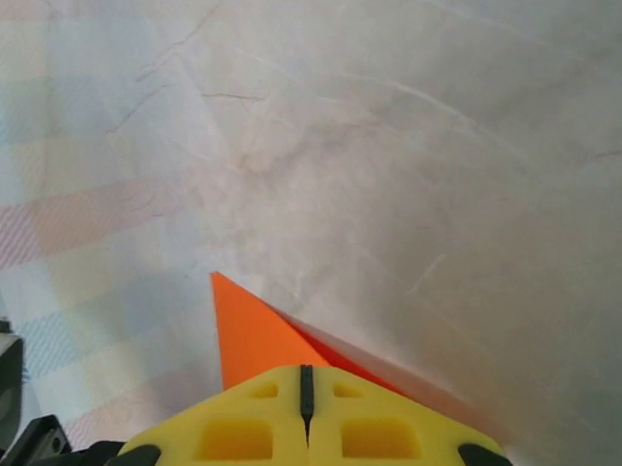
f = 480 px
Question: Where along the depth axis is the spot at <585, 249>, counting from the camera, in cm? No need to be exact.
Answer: About 7 cm.

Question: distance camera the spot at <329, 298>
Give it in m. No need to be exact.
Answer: About 0.11 m.

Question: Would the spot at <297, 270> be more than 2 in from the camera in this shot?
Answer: Yes.

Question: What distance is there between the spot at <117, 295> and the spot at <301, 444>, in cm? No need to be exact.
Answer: About 19 cm.

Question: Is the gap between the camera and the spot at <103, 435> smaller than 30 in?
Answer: Yes.

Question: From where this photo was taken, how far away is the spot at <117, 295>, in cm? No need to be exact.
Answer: About 23 cm.

